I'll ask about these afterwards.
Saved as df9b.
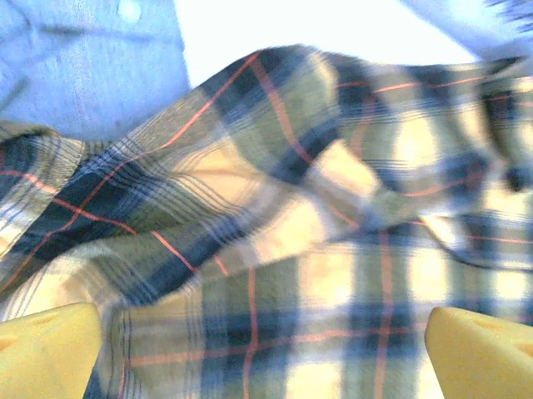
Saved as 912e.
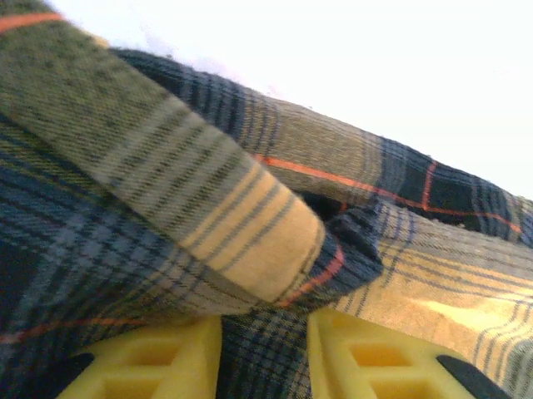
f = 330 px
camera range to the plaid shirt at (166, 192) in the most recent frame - 2 in
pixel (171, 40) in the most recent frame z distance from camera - 3 in
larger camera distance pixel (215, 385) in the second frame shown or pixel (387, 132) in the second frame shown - pixel (387, 132) in the second frame shown
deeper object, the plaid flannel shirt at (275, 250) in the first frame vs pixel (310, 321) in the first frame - pixel (310, 321) in the first frame
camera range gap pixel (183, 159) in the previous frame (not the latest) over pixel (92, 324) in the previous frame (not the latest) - 4 in
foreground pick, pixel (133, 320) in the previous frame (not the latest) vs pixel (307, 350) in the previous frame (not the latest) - pixel (133, 320) in the previous frame (not the latest)
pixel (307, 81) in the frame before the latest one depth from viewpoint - 9 in
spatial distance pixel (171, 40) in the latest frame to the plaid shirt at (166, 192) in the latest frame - 2 in
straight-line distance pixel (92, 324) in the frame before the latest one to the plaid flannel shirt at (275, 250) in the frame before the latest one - 6 in
